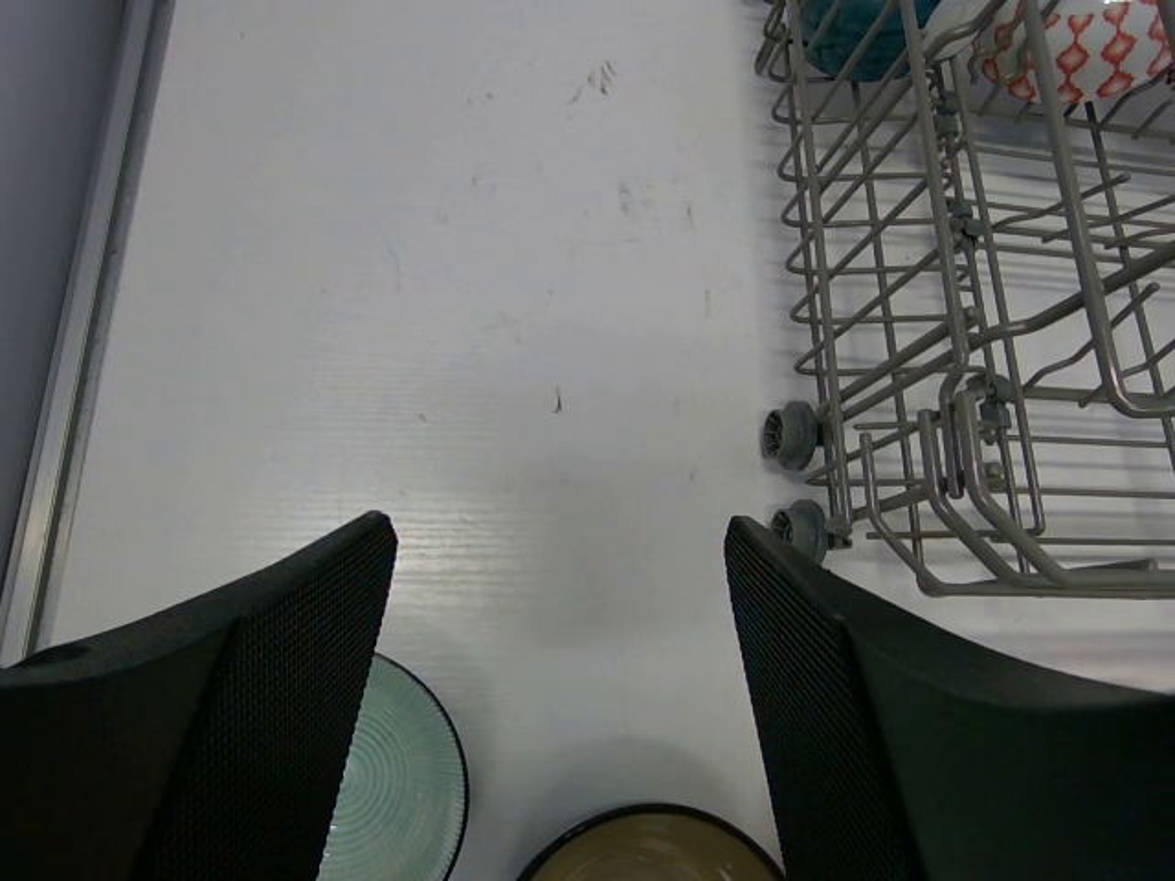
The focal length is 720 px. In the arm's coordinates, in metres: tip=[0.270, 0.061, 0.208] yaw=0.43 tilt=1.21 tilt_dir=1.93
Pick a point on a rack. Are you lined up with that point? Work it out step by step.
Rack: at (997, 423)
Where the gripper would land if lowered vertically: (500, 616)
Offset right in the picture ~ 0.257 m
Offset up in the picture ~ 0.104 m
Picture right, in the arm's axes = (cos(yaw), sin(yaw)) = (cos(0.43), sin(0.43)) = (0.909, 0.417)
Picture up, in the arm's axes = (-sin(yaw), cos(yaw)) = (-0.417, 0.909)
Move = offset right * picture right + offset up * picture up = 0.257 * (0.909, 0.417) + 0.104 * (-0.417, 0.909) = (0.190, 0.202) m
New position = tip + move = (0.270, 0.061) + (0.190, 0.202) = (0.460, 0.263) m
Distance to move = sqrt(0.190**2 + 0.202**2) = 0.277 m
Lined up (within 0.02 m)? 0.277 >= 0.02, so no
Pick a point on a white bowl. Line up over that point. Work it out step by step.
White bowl: at (1107, 46)
Where the gripper would land if lowered vertically: (500, 616)
Offset right in the picture ~ 0.304 m
Offset up in the picture ~ 0.297 m
Picture right, in the arm's axes = (cos(yaw), sin(yaw)) = (cos(0.43), sin(0.43)) = (0.909, 0.417)
Picture up, in the arm's axes = (-sin(yaw), cos(yaw)) = (-0.417, 0.909)
Move = offset right * picture right + offset up * picture up = 0.304 * (0.909, 0.417) + 0.297 * (-0.417, 0.909) = (0.152, 0.397) m
New position = tip + move = (0.270, 0.061) + (0.152, 0.397) = (0.422, 0.458) m
Distance to move = sqrt(0.152**2 + 0.397**2) = 0.425 m
Lined up already (within 0.02 m)? 0.425 >= 0.02, so no
